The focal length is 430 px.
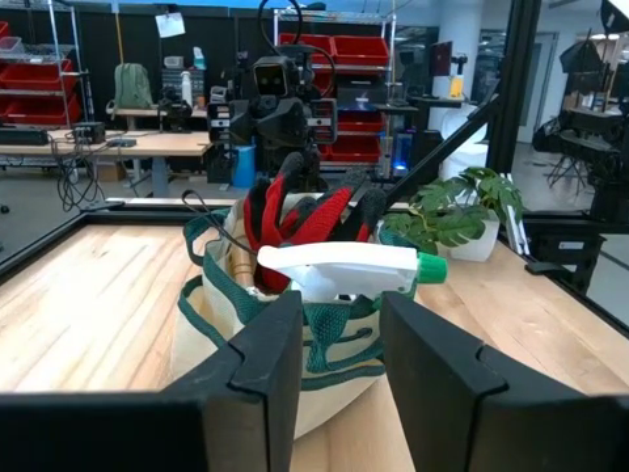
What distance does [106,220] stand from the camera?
74.3 cm

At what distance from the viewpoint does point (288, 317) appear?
0.09 m

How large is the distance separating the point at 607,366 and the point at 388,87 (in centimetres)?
409.7

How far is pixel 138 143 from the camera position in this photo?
2.11 meters

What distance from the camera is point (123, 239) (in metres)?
0.68

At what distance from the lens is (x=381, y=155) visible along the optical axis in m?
4.32

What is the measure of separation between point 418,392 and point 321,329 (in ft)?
0.42

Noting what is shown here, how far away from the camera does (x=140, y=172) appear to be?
378.9 cm

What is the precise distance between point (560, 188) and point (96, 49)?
504.1 cm

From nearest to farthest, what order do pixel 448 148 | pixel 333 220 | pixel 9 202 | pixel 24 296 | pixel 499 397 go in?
pixel 499 397
pixel 333 220
pixel 24 296
pixel 448 148
pixel 9 202

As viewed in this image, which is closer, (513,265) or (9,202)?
(513,265)

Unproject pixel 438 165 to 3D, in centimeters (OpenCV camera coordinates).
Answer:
(21.8, -12.3, 75.3)

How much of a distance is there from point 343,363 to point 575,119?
0.89 m

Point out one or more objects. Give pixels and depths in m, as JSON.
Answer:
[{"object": "white nozzle", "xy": [343, 268], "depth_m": 0.206}]

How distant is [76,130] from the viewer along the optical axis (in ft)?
6.61

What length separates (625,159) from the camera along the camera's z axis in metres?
0.74

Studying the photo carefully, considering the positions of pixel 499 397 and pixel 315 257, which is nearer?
pixel 499 397

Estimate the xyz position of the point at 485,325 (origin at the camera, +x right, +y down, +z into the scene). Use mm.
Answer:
(188, 99, 470)
